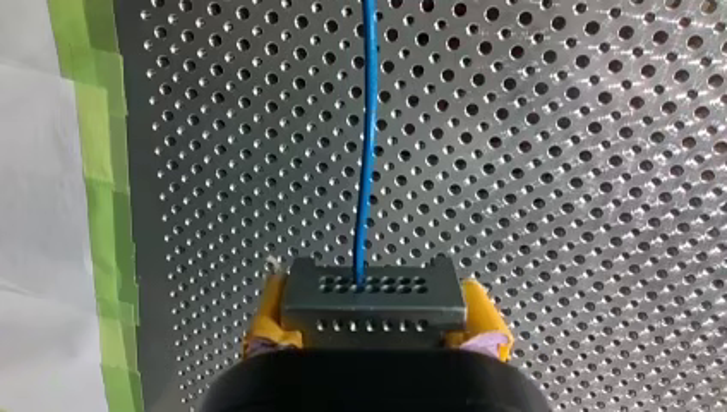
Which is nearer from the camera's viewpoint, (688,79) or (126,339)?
(688,79)

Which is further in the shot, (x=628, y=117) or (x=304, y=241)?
(x=304, y=241)

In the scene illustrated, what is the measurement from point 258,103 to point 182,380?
314 millimetres

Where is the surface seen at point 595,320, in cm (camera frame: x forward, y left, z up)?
(41.5, -18.4, -8.0)

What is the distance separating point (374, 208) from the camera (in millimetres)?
398

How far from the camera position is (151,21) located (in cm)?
35.7

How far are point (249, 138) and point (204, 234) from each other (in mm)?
104

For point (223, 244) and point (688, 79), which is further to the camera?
point (223, 244)

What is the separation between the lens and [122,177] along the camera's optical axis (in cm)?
42.4

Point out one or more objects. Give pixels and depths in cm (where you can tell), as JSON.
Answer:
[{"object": "perforated metal bench", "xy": [558, 172], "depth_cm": 36.0}, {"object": "dark perforated block connector", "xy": [374, 290]}]

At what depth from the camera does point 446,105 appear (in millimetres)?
355

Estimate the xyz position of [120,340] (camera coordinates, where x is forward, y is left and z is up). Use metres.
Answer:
(0.518, 0.244, -0.120)

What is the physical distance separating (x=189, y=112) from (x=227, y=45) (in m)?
0.061

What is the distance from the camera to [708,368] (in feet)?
1.364

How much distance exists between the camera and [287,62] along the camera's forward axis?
0.355m

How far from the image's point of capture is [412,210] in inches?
15.50

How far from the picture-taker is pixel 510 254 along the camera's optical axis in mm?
398

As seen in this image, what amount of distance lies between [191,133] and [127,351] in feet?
0.855
